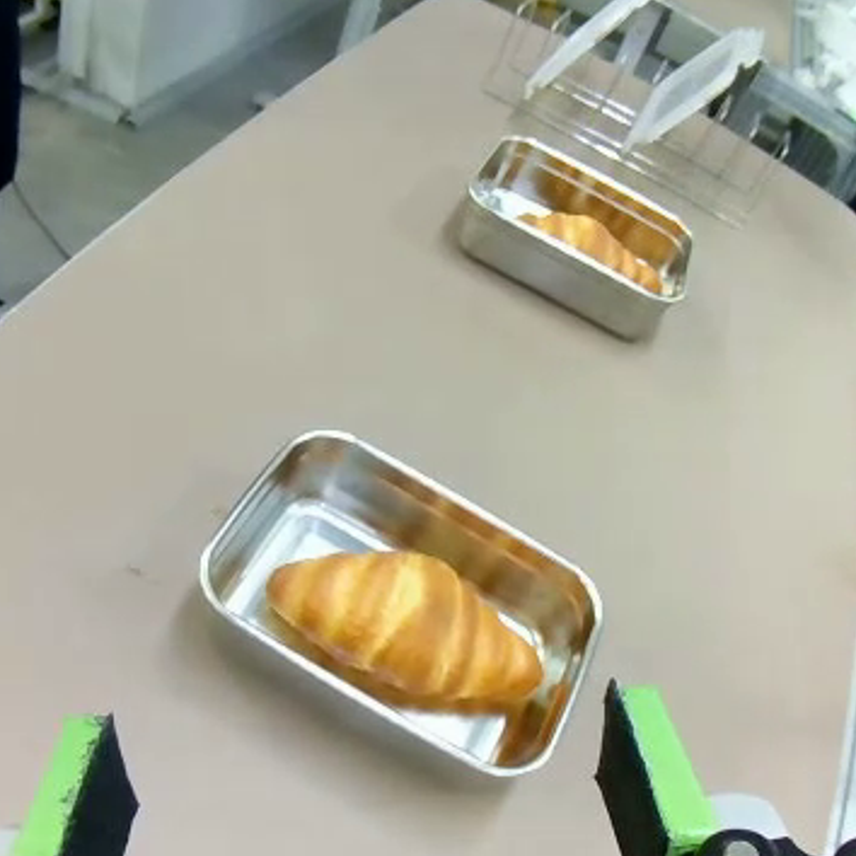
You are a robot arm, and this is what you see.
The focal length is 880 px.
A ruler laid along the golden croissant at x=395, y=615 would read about 0.138 meters.
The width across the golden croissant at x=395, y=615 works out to 0.071 meters.
